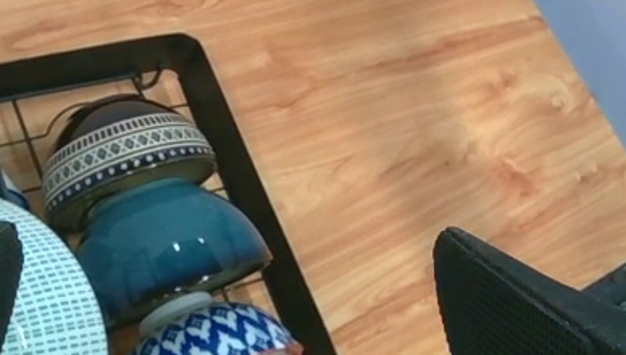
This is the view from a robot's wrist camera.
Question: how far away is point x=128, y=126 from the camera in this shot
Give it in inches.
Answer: It's roughly 15.5 in from the lens.

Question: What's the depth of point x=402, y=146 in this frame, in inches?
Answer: That's 24.8 in.

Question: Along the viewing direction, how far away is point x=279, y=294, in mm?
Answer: Looks like 479 mm.

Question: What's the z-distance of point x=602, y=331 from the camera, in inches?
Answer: It's roughly 3.7 in from the lens.

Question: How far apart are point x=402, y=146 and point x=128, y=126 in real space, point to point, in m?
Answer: That's roughly 0.299 m.

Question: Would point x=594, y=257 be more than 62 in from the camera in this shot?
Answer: No

